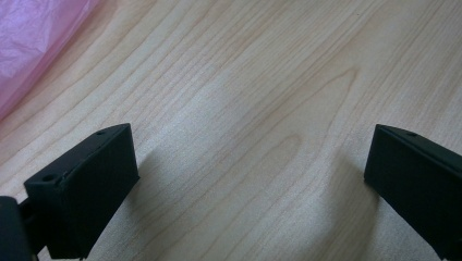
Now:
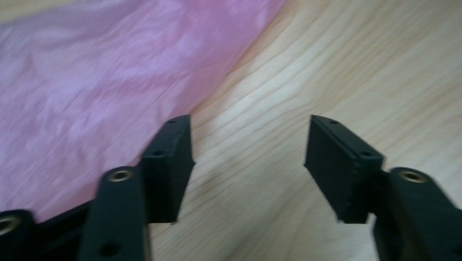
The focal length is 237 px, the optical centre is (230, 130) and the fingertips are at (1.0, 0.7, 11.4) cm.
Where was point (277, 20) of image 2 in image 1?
[87, 29]
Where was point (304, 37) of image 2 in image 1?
[117, 51]
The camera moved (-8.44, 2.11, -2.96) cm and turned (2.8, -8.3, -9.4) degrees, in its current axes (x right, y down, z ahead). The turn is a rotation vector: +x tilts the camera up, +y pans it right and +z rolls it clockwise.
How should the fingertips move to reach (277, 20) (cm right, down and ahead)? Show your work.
In image 1: (87, 29)
Lens distortion: small
With the camera's turn undone = (87, 29) rotated by (-2.8, 8.3, 9.4) degrees = (148, 31)
Parallax in x = 148 - 277 = -129 px
Pixels from centre = 148 - 230 = -82 px
Depth = (focal length * move right - pixels from centre * move ahead) / parallax = (237 * (-8.44) - (-82) * (-2.96)) / (-129) = (-2000.28 - 242.72) / (-129) = -2243 / (-129) = 17.4 cm
Right of the camera = (x - centre x) * depth / focal length = (277 - 230) * 17.4 / 237 = 3.5 cm
Down from the camera = (y - centre y) * depth / focal length = (20 - 130) * 17.4 / 237 = -8.1 cm
From the fingertips = (right, down, depth) - fingertips = (3.5, -8.1, 17.4) - (1.0, 0.7, 11.4) = (2.5, -8.8, 6.0) cm
Is that point where the fingertips would close? no
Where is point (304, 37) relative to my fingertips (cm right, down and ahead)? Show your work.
In image 1: (117, 51)
Lens distortion: small
With the camera's turn undone = (117, 51) rotated by (-2.8, 8.3, 9.4) degrees = (170, 54)
Parallax in x = 170 - 304 = -134 px
Pixels from centre = 170 - 230 = -60 px
Depth = (focal length * move right - pixels from centre * move ahead) / parallax = (237 * (-8.44) - (-60) * (-2.96)) / (-134) = (-2000.28 - 177.6) / (-134) = -2177.88 / (-134) = 16.3 cm
Right of the camera = (x - centre x) * depth / focal length = (304 - 230) * 16.3 / 237 = 5.1 cm
Down from the camera = (y - centre y) * depth / focal length = (37 - 130) * 16.3 / 237 = -6.4 cm
From the fingertips = (right, down, depth) - fingertips = (5.1, -6.4, 16.3) - (1.0, 0.7, 11.4) = (4.1, -7.1, 4.9) cm
Is that point where the fingertips would close? no
